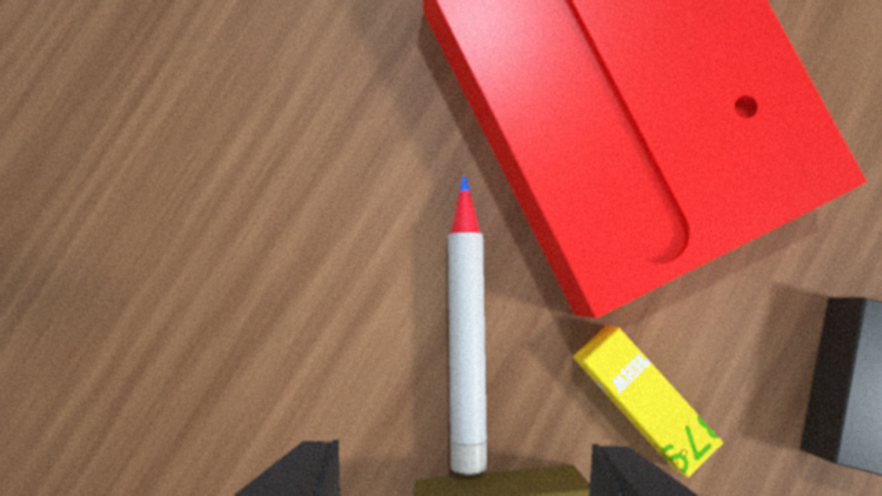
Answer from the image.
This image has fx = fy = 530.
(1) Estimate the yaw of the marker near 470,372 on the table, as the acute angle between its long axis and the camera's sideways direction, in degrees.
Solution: 89 deg
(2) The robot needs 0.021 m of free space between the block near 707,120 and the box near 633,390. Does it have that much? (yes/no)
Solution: no
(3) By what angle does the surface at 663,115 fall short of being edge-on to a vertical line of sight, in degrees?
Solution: 90 deg
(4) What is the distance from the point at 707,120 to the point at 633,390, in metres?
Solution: 0.115 m
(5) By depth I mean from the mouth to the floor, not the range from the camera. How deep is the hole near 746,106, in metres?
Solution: 0.006 m
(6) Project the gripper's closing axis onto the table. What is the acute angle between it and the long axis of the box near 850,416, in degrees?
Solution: 76 deg
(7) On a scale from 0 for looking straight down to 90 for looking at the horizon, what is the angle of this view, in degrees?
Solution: 5 deg
